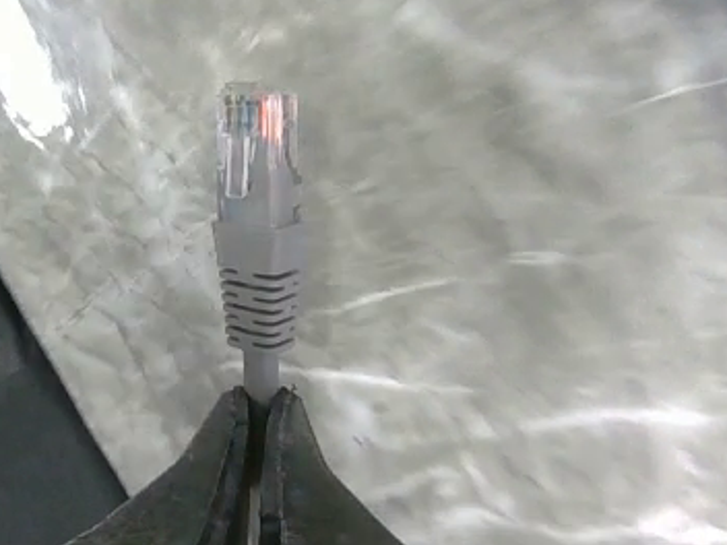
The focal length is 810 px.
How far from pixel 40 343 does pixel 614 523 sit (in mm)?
130

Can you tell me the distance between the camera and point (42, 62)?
14.4 centimetres

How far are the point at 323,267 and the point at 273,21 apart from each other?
47 mm

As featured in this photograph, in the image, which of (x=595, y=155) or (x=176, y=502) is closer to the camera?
(x=176, y=502)

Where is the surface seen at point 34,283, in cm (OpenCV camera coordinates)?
(-6.4, 0.2, 15.2)

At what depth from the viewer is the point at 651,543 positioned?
18.8 cm

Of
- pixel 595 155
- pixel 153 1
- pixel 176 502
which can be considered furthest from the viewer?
pixel 595 155

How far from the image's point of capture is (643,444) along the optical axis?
182 mm

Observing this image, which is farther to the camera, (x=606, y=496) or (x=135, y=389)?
(x=606, y=496)

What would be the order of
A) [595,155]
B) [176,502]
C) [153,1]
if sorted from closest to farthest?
[176,502], [153,1], [595,155]

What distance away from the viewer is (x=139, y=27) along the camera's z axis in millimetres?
146

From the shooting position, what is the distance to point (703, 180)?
171mm

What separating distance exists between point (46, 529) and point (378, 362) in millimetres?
77

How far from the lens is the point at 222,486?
0.318ft

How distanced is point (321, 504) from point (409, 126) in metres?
0.087

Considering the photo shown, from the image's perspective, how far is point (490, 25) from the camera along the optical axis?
0.157 m

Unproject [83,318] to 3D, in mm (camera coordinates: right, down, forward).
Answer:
(-55, 9, 155)

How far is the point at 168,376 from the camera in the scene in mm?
160

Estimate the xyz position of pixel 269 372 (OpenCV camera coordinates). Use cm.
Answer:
(-1.6, 1.7, 13.6)

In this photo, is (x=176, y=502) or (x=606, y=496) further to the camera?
(x=606, y=496)

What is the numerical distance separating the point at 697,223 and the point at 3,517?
0.506ft

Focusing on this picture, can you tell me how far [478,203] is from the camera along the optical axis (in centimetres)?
16.4

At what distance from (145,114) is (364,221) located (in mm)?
46
